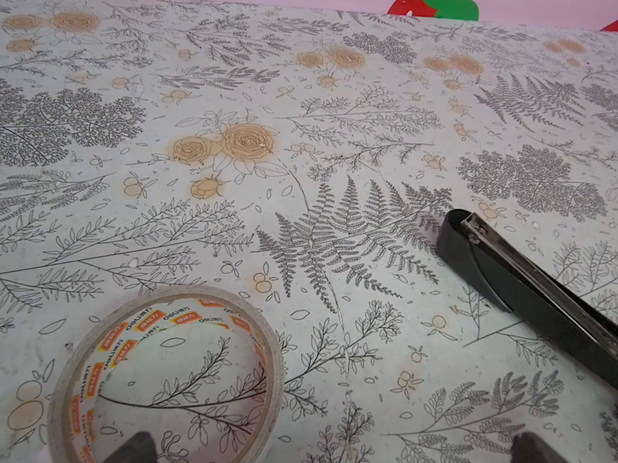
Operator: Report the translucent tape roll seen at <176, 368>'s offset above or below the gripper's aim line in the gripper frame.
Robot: Down 4.6 cm
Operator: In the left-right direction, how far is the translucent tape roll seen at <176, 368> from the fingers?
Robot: Left 7.8 cm
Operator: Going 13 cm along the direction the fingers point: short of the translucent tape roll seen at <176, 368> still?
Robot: Nope
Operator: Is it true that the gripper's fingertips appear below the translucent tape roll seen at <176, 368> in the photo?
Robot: Yep
